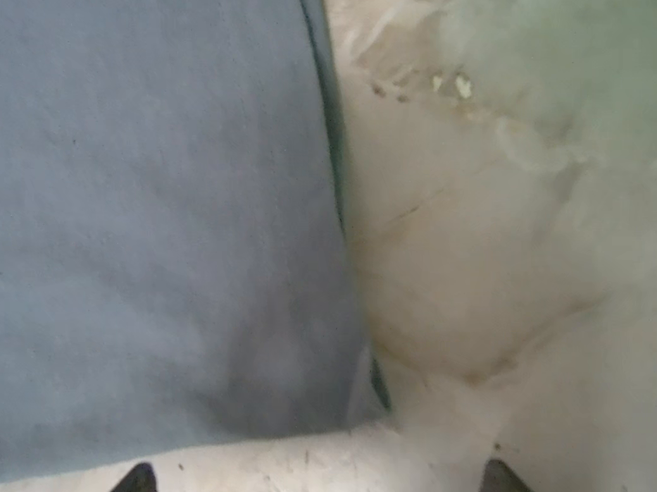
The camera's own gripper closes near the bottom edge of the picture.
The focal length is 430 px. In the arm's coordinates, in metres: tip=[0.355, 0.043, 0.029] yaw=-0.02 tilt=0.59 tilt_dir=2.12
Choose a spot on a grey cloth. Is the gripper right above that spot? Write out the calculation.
Grey cloth: pixel (35, 276)
Going straight down, the gripper lands at: (332, 458)
Error right in the image: about -0.092 m
Error up in the image: about 0.042 m
Image right, in the arm's axes = (cos(yaw), sin(yaw)) = (cos(-0.02), sin(-0.02)) = (1.000, -0.020)
Image up, in the arm's axes = (-sin(yaw), cos(yaw)) = (0.020, 1.000)
Move = error right * image right + error up * image up = -0.092 * (1.000, -0.020) + 0.042 * (0.020, 1.000) = (-0.091, 0.044) m
New position = tip + move = (0.355, 0.043) + (-0.091, 0.044) = (0.264, 0.087) m
Length of the move = sqrt((-0.091)^2 + 0.044^2) = 0.101 m
Lined up (within 0.02 m)? 0.101 >= 0.02, so no
